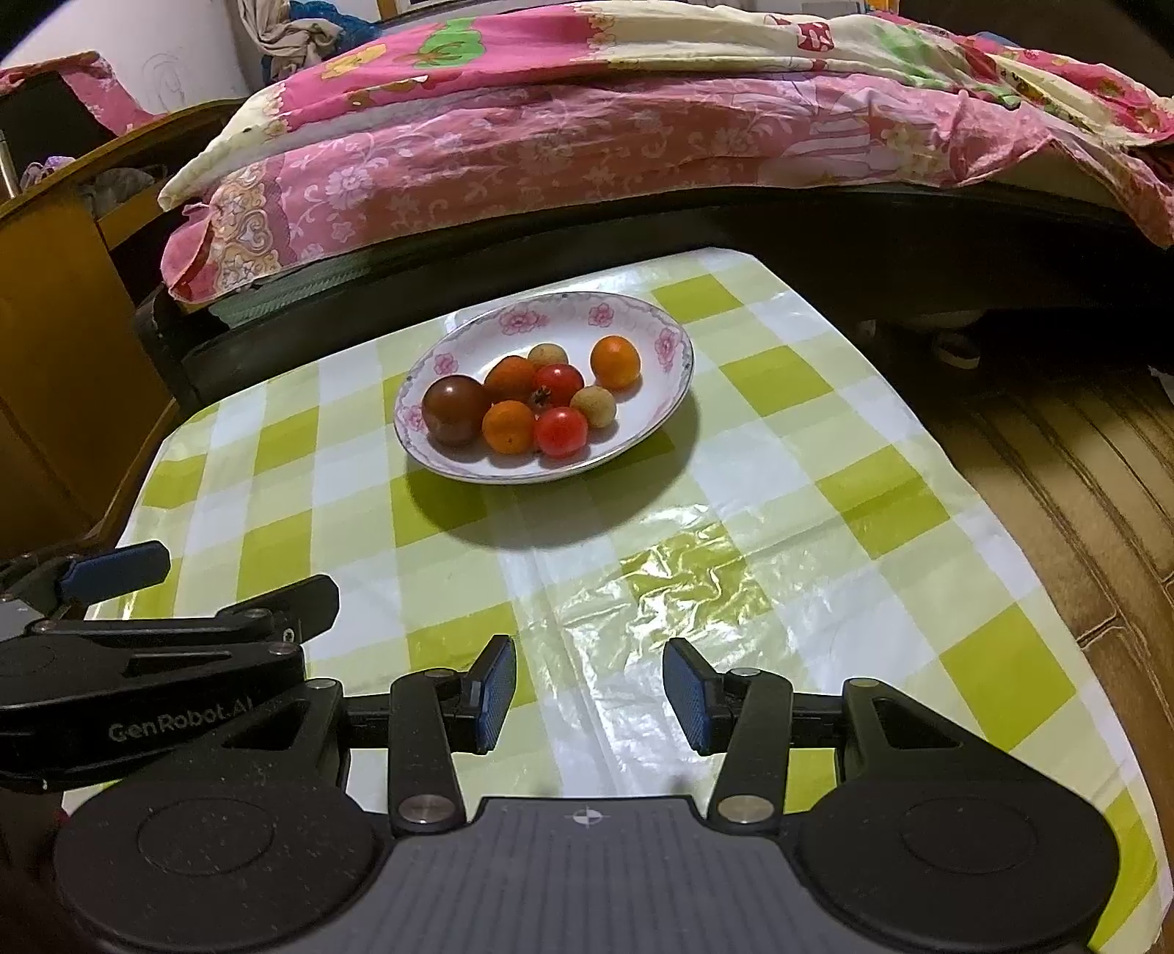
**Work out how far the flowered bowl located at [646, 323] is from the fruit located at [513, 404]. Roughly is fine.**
11 centimeters

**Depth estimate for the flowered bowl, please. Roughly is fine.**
34 centimeters

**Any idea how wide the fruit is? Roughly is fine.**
3 centimeters

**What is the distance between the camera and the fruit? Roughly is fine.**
29 centimeters

